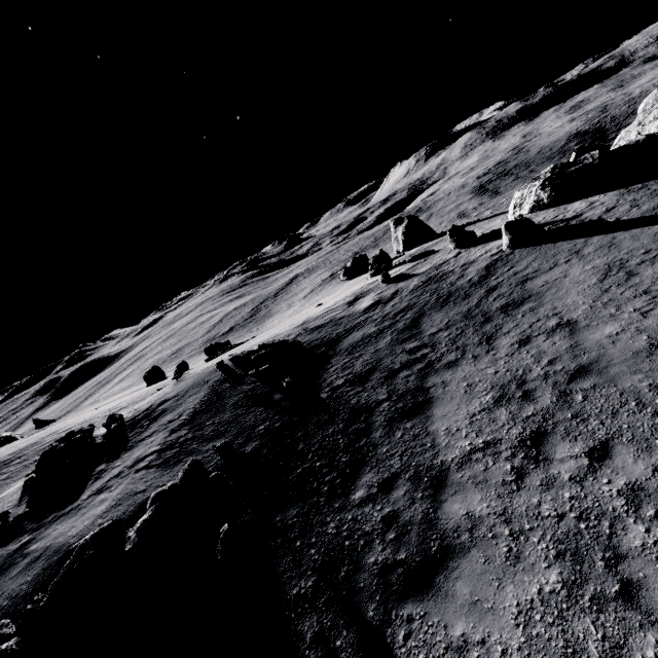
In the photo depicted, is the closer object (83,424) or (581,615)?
(581,615)

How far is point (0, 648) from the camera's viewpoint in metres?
6.90

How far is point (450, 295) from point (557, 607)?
1145 centimetres

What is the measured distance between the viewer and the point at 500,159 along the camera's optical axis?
77312mm

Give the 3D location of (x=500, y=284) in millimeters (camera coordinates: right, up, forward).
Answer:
(6878, 1797, 13219)

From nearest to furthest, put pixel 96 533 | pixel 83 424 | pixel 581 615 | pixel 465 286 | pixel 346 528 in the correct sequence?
pixel 581 615, pixel 346 528, pixel 96 533, pixel 465 286, pixel 83 424

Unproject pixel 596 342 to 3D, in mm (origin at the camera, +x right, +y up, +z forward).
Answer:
(6722, -348, 8258)

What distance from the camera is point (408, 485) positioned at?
23.9 feet

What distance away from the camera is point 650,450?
567 centimetres

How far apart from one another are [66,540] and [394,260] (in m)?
36.0

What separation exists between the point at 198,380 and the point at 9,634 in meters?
10.9

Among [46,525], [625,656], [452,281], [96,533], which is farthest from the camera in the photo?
[452,281]

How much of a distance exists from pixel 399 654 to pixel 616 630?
289cm

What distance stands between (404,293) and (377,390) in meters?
8.04

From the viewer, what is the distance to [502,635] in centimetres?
459

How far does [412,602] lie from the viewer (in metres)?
5.43

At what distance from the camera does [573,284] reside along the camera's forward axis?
1088 centimetres

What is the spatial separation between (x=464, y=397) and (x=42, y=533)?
1386 centimetres

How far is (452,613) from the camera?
5059 millimetres

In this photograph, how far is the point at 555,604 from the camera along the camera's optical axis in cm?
461

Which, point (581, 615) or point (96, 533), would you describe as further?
point (96, 533)

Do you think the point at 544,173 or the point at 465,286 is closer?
the point at 465,286

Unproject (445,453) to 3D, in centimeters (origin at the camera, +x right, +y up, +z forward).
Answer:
(269, -288, 759)
